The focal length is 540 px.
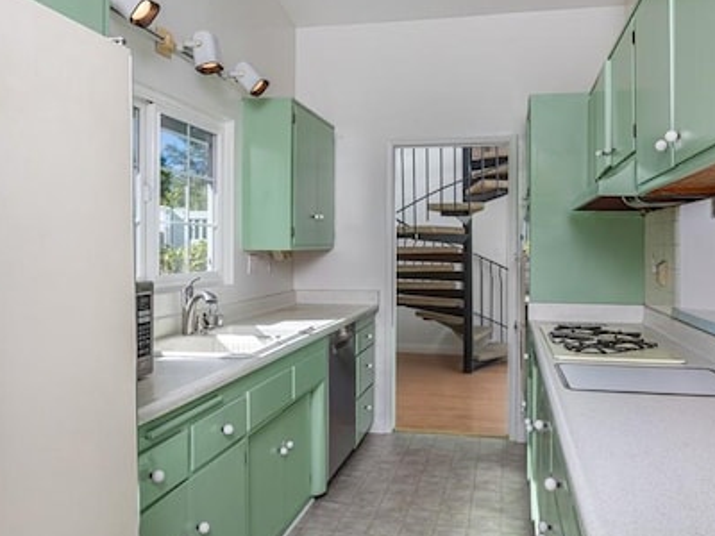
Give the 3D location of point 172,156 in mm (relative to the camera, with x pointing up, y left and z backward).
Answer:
(538, 872, -2633)

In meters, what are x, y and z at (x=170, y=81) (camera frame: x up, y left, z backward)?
(0.84, 0.83, -2.46)

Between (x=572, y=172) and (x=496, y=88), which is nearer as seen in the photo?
(x=572, y=172)

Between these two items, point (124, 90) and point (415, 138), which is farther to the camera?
point (415, 138)

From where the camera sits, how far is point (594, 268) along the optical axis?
2865mm

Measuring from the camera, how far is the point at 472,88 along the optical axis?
368cm

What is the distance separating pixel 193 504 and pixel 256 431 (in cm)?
51

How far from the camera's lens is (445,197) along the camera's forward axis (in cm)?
677

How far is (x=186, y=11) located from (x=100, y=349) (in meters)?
2.03

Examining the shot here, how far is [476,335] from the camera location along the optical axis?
20.0 feet

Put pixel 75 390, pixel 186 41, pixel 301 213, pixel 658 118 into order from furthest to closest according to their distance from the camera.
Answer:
pixel 301 213
pixel 186 41
pixel 658 118
pixel 75 390

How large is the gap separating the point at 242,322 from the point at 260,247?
1.46ft

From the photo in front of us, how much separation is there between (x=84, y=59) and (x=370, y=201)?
295 centimetres

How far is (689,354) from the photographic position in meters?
1.96

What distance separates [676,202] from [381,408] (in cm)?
249

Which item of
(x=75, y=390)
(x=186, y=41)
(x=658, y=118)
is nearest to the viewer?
(x=75, y=390)

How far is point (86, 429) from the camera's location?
3.46 feet

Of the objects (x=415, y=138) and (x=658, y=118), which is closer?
(x=658, y=118)

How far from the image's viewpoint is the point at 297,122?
3205 millimetres

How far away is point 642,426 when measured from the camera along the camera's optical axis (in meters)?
1.18

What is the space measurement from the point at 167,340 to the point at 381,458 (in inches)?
66.6

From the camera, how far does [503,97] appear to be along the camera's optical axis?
11.9 feet

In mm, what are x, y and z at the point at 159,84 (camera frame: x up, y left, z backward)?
(799, 848, -2386)
